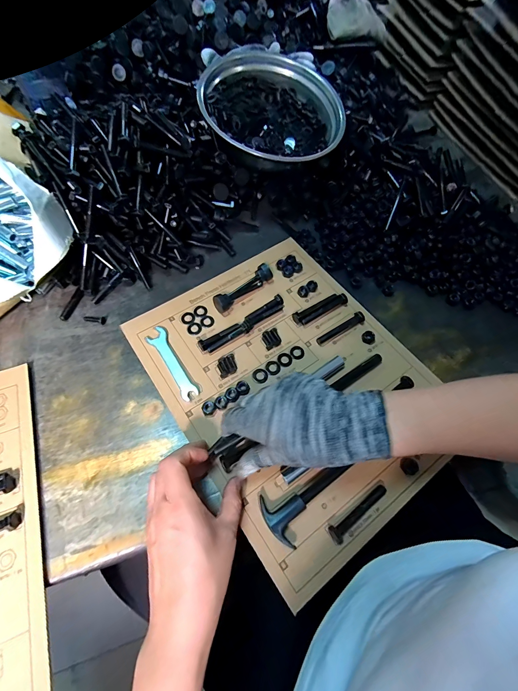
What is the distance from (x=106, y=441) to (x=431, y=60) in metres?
0.918

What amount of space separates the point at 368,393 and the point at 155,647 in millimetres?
255

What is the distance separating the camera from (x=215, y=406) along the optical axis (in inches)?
15.05

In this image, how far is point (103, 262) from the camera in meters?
0.456

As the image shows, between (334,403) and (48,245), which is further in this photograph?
(48,245)

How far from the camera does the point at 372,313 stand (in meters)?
0.455

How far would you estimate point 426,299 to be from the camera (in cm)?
46.7

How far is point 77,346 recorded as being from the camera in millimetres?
425

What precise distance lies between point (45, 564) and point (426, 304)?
1.807 feet

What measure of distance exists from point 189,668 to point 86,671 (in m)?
0.938

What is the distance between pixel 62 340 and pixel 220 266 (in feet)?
0.802

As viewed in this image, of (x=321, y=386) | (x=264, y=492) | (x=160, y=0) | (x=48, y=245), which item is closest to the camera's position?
(x=321, y=386)

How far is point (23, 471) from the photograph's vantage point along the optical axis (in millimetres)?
348

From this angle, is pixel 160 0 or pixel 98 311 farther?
pixel 160 0

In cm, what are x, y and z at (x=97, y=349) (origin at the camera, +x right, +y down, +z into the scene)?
(-21.5, 0.5, 42.4)

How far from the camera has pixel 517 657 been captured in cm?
17.3

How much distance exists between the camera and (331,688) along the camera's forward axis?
29.2 centimetres

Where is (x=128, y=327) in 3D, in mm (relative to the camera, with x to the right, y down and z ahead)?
(-179, -25, 434)

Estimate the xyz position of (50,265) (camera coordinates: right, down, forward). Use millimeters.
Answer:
(-262, -101, 398)

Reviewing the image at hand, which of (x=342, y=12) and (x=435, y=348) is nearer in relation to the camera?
(x=435, y=348)

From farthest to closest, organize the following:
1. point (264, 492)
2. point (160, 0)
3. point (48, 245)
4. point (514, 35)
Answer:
point (160, 0)
point (514, 35)
point (48, 245)
point (264, 492)

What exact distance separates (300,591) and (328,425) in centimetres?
17.1

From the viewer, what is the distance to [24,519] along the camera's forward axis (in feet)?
1.073
